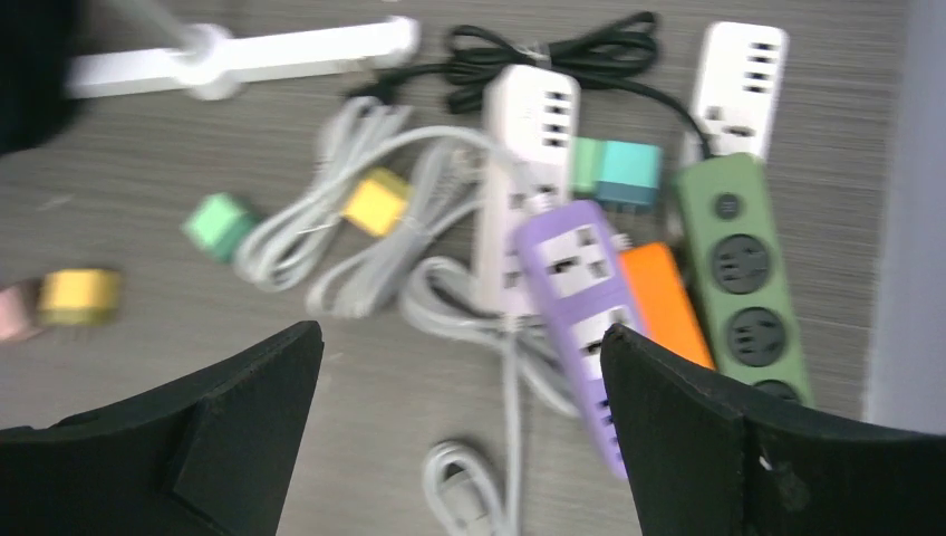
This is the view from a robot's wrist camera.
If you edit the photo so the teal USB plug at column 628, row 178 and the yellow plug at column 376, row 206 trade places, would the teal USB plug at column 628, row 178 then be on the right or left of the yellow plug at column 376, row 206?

Left.

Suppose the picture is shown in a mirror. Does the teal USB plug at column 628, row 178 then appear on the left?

Yes.

